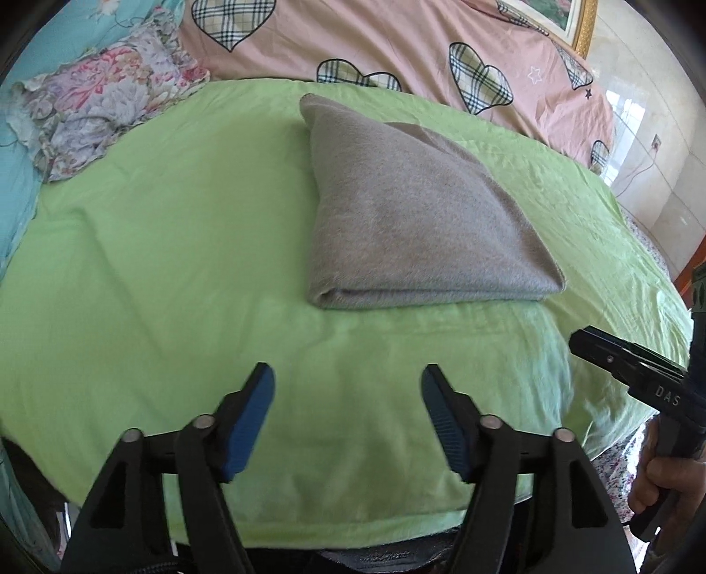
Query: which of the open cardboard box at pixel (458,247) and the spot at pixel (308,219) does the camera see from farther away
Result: no open cardboard box in this image
Query: Tell which is farther away: the grey knitted garment at pixel (410,216) or the spot at pixel (279,367).
Result: the grey knitted garment at pixel (410,216)
Query: Find a green sheet and give the pixel.
Result: (155,273)
